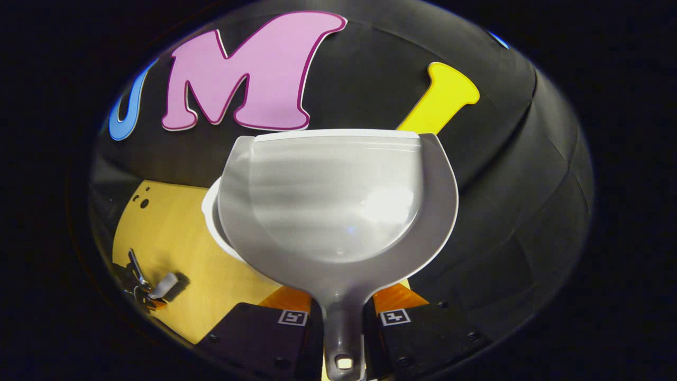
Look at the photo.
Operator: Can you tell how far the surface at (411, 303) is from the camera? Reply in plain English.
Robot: Along the camera's viewing axis, the surface at (411, 303) is 2.9 in out.
